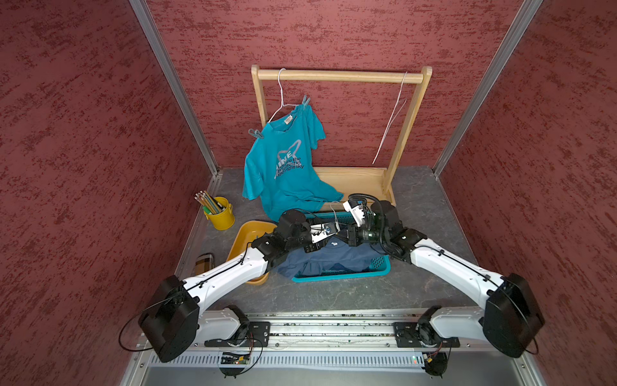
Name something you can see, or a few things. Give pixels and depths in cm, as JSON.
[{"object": "grey-blue t-shirt", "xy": [294, 262], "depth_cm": 78.8}, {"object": "yellow pencil cup", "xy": [224, 219], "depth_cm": 95.4}, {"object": "brown transparent case", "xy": [203, 262], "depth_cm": 86.9}, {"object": "coloured pencils bunch", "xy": [211, 205], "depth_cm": 92.6}, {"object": "yellow tray", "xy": [248, 231], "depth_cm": 96.9}, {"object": "grey clothespin on teal shoulder", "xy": [256, 133], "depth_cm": 71.3}]
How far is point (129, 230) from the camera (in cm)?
69.9
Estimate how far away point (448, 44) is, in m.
0.80
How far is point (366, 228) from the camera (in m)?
0.70
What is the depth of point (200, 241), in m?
0.99
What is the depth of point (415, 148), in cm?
116.4
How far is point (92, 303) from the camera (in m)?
0.59
